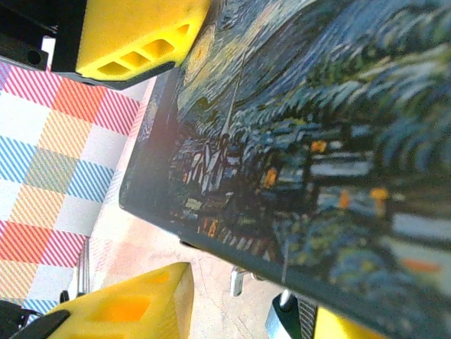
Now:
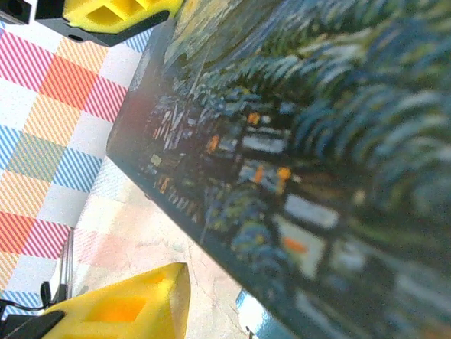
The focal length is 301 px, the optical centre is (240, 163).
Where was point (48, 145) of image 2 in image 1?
[62, 158]
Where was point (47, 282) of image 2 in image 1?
[65, 291]
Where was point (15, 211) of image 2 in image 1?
[33, 223]
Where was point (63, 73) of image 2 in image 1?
[74, 88]
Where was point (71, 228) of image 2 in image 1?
[86, 237]
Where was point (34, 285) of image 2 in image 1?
[53, 293]
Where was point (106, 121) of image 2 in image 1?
[116, 132]
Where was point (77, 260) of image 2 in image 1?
[93, 269]
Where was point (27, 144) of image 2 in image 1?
[42, 158]
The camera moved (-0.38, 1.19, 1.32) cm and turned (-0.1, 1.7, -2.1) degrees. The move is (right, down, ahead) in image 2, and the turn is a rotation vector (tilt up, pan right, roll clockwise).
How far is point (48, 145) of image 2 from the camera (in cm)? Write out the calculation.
In image 1: (62, 158)
Lens distortion: small
With the camera's turn undone = (62, 158) rotated by (0.1, -1.7, 2.1) degrees = (50, 151)
Shift in y = 151 - 145 = 6 px, too small to triangulate
Depth by eye: about 64.4 cm
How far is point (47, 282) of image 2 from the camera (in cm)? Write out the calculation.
In image 1: (65, 291)
Lens distortion: small
With the camera's turn undone = (65, 291) rotated by (0.1, -1.7, 2.1) degrees = (48, 286)
Shift in y = 286 - 282 = 4 px, too small to triangulate
Depth by eye: about 48.2 cm
